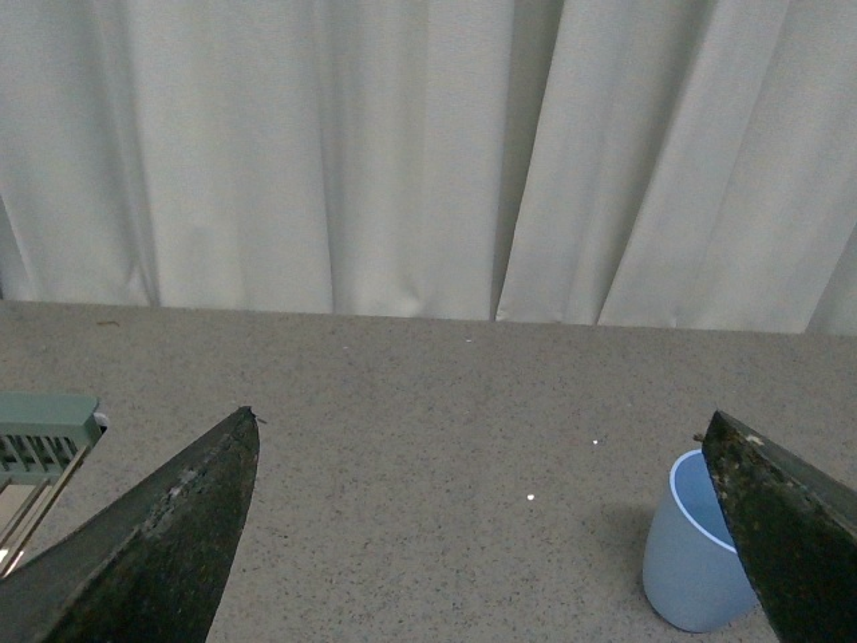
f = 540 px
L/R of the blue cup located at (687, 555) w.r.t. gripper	Right.
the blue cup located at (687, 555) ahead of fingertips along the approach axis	12 centimeters.
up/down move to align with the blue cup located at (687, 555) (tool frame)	Down 20 centimeters.
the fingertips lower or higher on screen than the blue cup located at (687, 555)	Higher.
